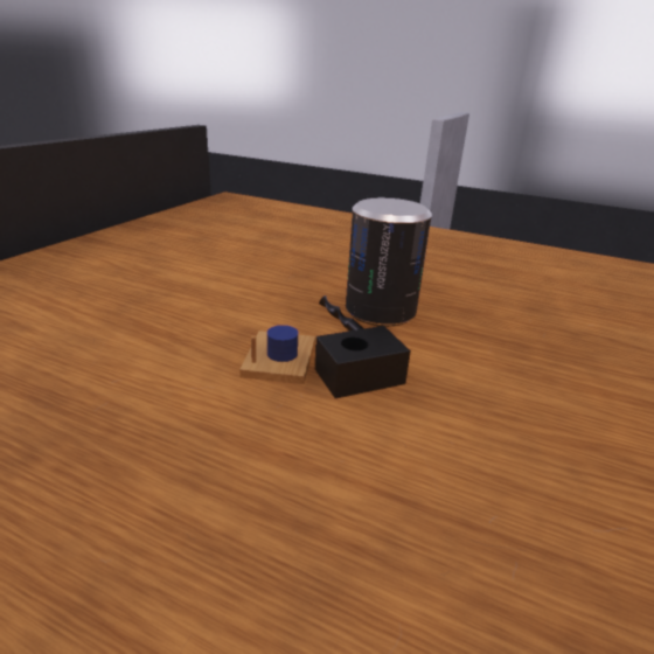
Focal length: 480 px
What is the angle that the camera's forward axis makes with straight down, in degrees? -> 62 degrees
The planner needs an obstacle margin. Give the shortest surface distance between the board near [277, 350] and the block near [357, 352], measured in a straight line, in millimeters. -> 5 mm
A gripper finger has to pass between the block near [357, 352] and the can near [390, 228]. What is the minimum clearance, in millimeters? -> 54 mm
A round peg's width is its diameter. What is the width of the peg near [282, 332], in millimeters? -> 26 mm
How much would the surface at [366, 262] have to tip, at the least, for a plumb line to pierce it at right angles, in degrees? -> 90 degrees
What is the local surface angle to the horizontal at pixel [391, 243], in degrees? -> 90 degrees
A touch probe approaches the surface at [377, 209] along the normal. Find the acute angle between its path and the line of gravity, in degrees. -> 2 degrees
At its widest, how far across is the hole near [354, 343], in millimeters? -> 22 mm
